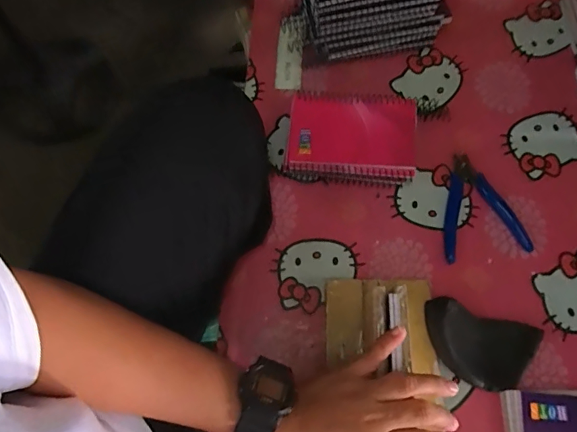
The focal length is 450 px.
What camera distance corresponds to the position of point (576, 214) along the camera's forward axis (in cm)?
47.3

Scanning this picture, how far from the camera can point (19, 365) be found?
0.28 metres

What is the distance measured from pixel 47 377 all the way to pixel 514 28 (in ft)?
1.99

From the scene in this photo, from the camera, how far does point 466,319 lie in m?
0.43

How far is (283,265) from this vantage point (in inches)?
18.43

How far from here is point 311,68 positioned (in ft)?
1.79

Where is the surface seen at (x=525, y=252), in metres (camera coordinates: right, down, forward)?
(0.243, 0.037, 0.463)

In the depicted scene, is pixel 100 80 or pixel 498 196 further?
pixel 100 80

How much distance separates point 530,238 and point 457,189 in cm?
8.8

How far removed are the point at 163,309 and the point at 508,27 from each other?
0.52 m

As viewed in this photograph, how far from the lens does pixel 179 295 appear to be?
1.246 feet

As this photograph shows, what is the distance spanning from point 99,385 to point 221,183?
17.3 centimetres

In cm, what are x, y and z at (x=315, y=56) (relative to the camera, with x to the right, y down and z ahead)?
(3.3, -19.3, 54.7)

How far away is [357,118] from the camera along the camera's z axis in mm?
485

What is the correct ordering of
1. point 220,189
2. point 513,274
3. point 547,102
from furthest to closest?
point 547,102
point 513,274
point 220,189

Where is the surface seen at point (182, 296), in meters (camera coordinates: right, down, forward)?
(-0.089, 0.068, 0.381)

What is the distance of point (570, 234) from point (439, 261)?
13.9 cm

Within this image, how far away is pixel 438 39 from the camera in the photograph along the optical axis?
544 mm

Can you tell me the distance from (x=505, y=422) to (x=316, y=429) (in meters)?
0.19

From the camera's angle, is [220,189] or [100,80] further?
[100,80]

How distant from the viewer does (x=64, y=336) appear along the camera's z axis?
0.998 feet

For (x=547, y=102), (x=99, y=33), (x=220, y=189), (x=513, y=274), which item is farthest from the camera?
(x=99, y=33)

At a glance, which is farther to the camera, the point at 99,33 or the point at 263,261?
the point at 99,33
